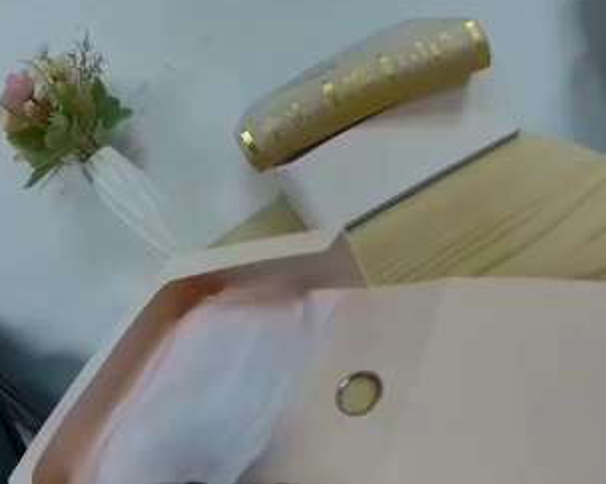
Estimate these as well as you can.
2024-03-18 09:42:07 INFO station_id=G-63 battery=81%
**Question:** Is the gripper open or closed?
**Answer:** Can't tell; no gripper is clearly visible

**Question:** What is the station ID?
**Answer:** The station ID is G-63.

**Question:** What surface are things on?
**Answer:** A pale, whitish surface

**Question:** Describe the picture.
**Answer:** A pale pink case or pouch with a round metallic button is in the foreground, with a gold-decorated yellowish object, a wood-grain panel and a white vase of artificial-looking flowers behind it on a pale surface.

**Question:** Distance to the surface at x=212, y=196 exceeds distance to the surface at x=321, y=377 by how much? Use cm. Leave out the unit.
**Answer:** 30.1

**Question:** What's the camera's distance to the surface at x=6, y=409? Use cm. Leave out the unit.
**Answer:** 29.2

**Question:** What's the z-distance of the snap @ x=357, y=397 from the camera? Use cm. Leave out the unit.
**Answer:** 15.6

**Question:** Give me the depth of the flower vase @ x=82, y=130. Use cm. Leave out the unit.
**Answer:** 30.9

